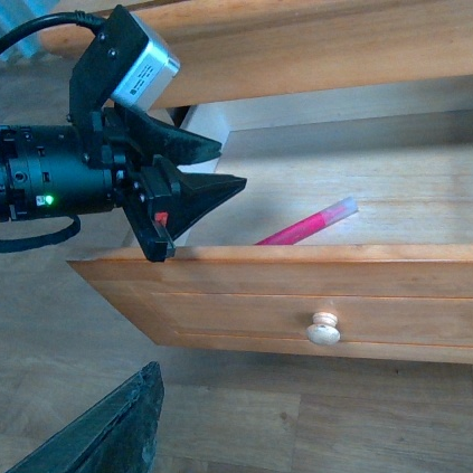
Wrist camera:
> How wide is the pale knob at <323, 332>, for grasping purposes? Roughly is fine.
2 centimetres.
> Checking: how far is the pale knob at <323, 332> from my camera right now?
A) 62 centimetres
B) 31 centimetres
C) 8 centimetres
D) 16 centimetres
B
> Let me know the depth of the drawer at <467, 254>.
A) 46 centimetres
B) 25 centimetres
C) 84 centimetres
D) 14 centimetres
B
